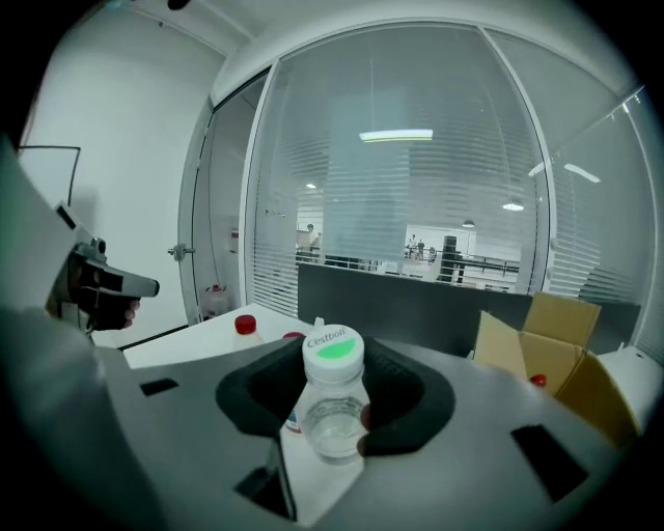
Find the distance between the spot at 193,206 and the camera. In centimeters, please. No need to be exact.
The camera is 114 centimeters from the spot at 193,206.

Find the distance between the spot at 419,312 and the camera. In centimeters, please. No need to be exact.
The camera is 42 centimeters from the spot at 419,312.

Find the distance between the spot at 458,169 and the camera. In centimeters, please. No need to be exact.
The camera is 38 centimeters from the spot at 458,169.

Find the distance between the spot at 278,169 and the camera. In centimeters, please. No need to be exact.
The camera is 66 centimeters from the spot at 278,169.

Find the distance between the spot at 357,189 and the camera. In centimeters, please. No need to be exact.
The camera is 53 centimeters from the spot at 357,189.

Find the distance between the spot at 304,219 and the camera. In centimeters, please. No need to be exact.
The camera is 64 centimeters from the spot at 304,219.

